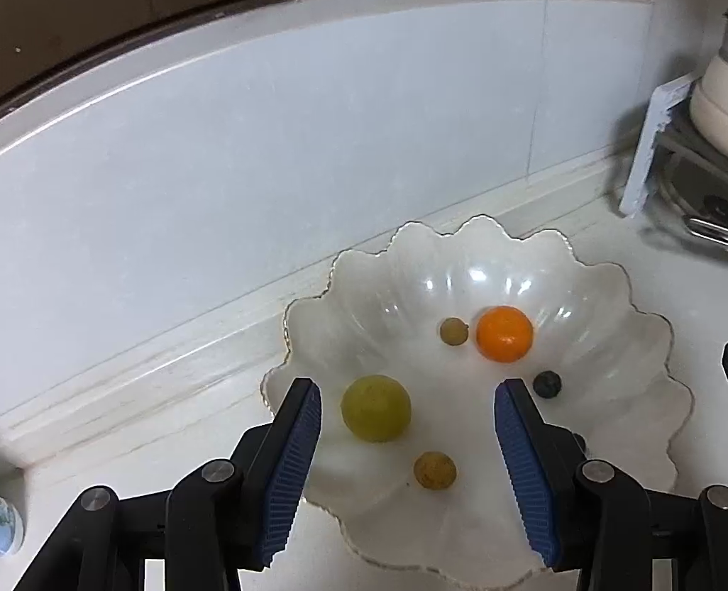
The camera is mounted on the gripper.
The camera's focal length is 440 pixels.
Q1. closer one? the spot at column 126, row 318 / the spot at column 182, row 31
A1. Looking at the spot at column 126, row 318 and the spot at column 182, row 31, what sits nearer the lens is the spot at column 182, row 31.

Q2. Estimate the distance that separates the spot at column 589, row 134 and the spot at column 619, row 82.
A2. A straight line from the spot at column 589, row 134 to the spot at column 619, row 82 would be 7.1 cm long.

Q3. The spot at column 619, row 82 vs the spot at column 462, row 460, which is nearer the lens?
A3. The spot at column 619, row 82 and the spot at column 462, row 460 differ in depth, and the closer of them is the spot at column 462, row 460.

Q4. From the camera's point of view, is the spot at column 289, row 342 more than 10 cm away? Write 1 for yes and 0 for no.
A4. 1

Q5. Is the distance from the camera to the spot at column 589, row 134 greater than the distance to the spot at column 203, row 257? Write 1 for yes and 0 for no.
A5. 1

